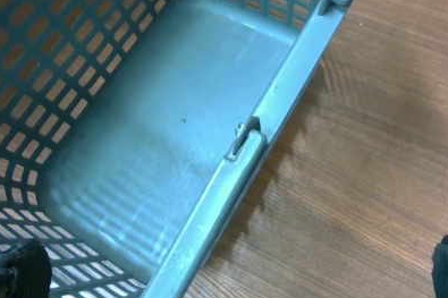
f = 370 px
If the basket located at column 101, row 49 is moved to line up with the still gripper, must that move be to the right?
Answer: Yes.
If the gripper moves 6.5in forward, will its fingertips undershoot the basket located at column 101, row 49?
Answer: Yes.
